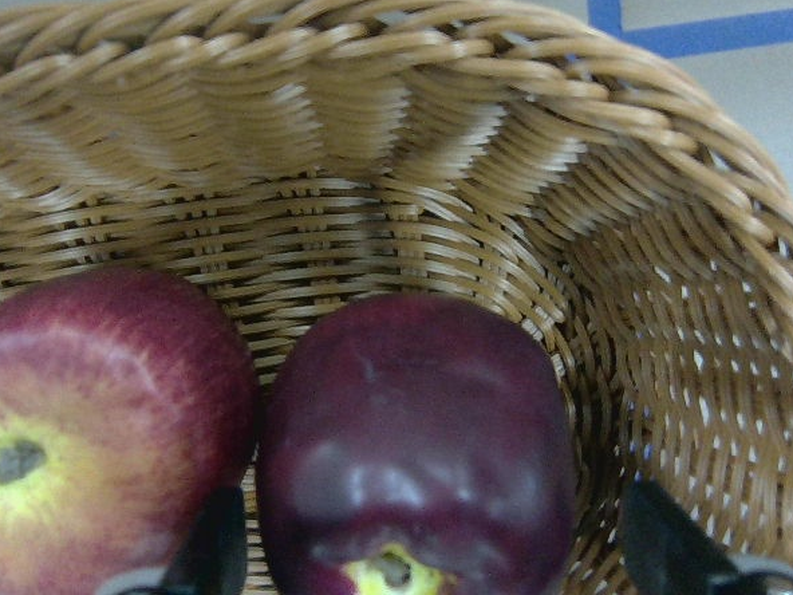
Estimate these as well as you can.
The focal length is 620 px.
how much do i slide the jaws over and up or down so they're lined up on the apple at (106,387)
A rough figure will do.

left 7 centimetres; up 4 centimetres

